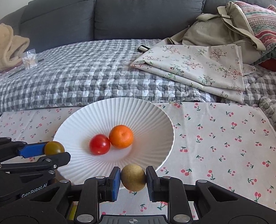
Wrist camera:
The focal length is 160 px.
Question: From where the camera sits, does the brown kiwi-like fruit at 133,177 lie nearer than the spot at pixel 10,48? Yes or no?
Answer: Yes.

Question: What's the camera's distance to the spot at pixel 124,97? (Unit: cm) Tell me briefly.
Answer: 39.6 centimeters, roughly.

Question: What is the distance between the camera and the spot at pixel 13,144? (Unit: cm) Tell me briefly.
Answer: 16.6 centimeters.

Question: Is the spot at pixel 182,178 or is the spot at pixel 127,112 the farther one from the camera? Answer in a sentence.
Answer: That's the spot at pixel 127,112.

Question: Taking depth into account, what's the distance between the spot at pixel 13,144 and the brown kiwi-like fruit at 133,177? (Unit: cm) Tell me briefly.
Answer: About 16.5 centimeters apart.

Question: At what distance from the camera does the spot at pixel 14,52 appear? (Unit: cm) Answer in a sentence.
Answer: The camera is 76.4 centimeters from the spot at pixel 14,52.

